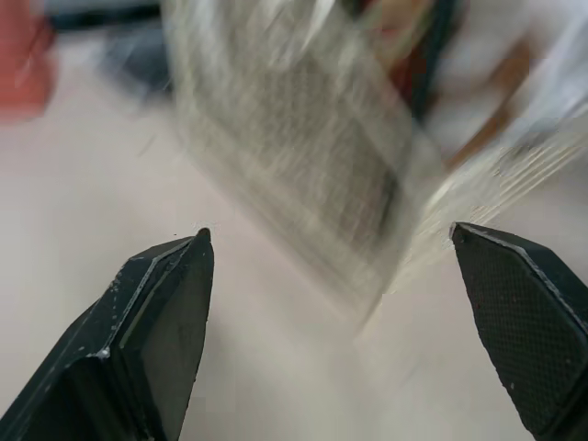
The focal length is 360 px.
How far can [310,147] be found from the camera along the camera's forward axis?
0.191m

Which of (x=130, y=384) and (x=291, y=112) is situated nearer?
(x=130, y=384)

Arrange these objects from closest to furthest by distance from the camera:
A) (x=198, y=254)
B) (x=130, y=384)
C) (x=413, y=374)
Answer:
(x=130, y=384) → (x=198, y=254) → (x=413, y=374)

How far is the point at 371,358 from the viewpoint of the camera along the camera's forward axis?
7.58 inches

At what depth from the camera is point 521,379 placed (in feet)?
0.236

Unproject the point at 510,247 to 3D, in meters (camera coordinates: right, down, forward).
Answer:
(0.044, 0.007, 0.075)

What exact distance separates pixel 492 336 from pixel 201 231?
78mm

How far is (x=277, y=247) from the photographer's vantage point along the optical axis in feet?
0.778

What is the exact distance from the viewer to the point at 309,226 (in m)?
0.232

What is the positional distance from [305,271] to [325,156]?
78mm

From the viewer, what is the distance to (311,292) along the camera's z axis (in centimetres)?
21.9

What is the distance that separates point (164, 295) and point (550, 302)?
68 mm

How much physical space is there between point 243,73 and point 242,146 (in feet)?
0.166

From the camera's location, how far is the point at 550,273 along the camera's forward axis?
0.067m

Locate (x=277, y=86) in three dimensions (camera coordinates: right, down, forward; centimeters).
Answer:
(-1.1, -6.5, 18.5)

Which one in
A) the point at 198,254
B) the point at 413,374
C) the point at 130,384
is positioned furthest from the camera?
the point at 413,374

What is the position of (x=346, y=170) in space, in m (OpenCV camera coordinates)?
(0.024, -0.022, 0.178)

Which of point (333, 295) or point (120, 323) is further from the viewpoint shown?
point (333, 295)

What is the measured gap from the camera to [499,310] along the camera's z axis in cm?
8.0

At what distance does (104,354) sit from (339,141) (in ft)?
0.450

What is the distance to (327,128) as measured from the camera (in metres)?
0.172

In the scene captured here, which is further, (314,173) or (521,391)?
(314,173)
